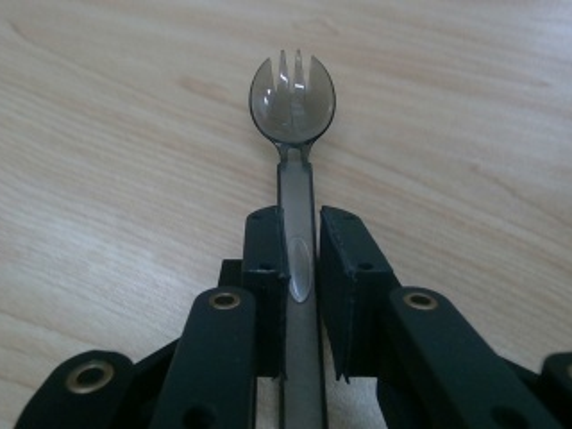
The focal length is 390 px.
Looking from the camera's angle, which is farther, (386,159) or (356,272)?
(386,159)

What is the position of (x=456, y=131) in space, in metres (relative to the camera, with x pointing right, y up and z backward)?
(0.063, 0.031, -0.148)

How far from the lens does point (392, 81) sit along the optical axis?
160mm

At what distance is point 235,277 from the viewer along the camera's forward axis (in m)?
0.08

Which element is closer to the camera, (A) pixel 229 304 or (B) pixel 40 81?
(A) pixel 229 304

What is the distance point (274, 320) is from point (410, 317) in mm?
25

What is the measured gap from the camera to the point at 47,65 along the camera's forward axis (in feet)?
0.52

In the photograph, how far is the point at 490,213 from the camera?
13.0 centimetres

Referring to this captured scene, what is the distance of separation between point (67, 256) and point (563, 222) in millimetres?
157

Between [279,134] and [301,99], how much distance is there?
0.057 ft

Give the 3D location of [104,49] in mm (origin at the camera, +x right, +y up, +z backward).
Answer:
(-78, 72, -163)

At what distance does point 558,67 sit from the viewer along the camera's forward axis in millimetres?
169

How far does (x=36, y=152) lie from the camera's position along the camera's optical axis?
0.13 metres

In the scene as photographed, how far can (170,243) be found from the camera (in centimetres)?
11.8

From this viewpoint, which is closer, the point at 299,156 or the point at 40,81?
the point at 299,156

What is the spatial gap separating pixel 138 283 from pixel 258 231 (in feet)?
0.16

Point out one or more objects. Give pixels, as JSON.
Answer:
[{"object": "clear plastic spork", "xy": [294, 115]}]

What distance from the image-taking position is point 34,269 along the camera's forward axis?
0.11m
